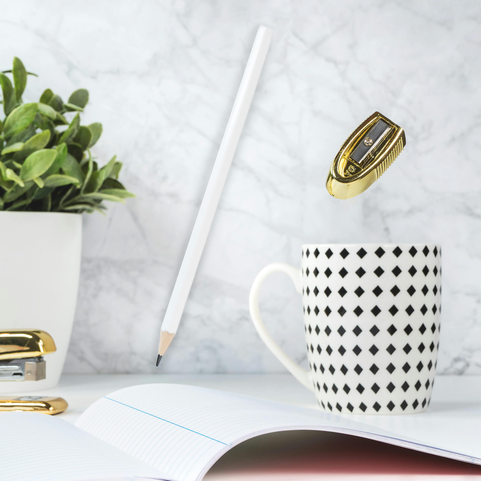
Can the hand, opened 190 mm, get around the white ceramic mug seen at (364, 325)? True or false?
true
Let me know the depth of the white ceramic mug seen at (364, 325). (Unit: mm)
Its depth is about 467 mm.
